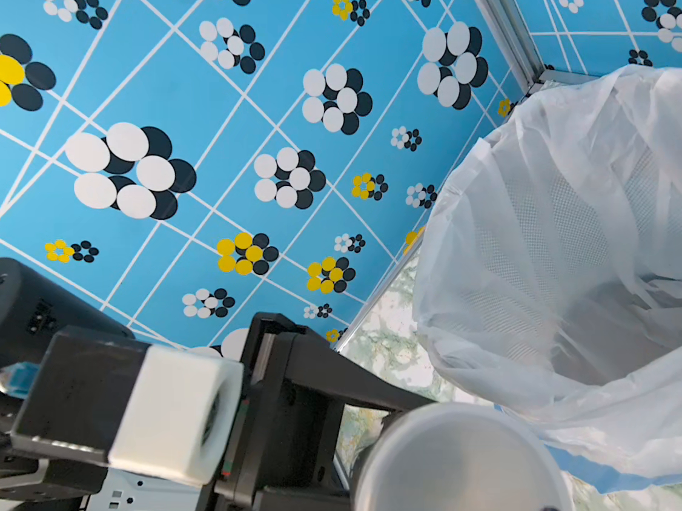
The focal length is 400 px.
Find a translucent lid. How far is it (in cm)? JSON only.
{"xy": [459, 477], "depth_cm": 10.1}
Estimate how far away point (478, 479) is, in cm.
10.2
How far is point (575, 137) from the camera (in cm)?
32.5
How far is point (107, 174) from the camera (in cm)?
54.7
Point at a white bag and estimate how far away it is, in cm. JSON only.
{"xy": [616, 303], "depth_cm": 46.4}
